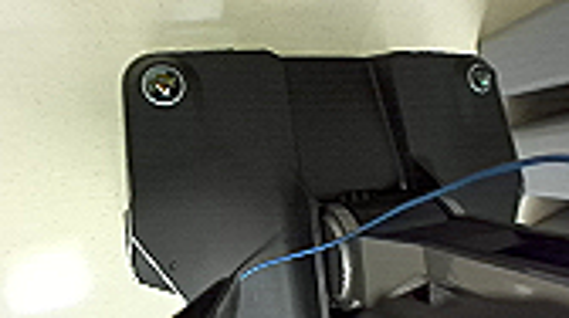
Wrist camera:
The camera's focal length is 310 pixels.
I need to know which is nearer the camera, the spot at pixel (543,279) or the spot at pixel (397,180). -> The spot at pixel (543,279)
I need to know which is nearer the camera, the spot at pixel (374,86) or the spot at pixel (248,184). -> The spot at pixel (248,184)
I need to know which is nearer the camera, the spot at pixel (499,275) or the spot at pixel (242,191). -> The spot at pixel (499,275)
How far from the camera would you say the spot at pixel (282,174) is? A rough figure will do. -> 424 millimeters
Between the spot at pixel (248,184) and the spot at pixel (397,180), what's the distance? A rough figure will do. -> 253 millimeters
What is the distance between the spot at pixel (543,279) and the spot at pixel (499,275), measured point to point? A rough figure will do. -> 24 millimeters
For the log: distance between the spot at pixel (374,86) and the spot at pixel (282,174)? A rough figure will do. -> 253 millimeters
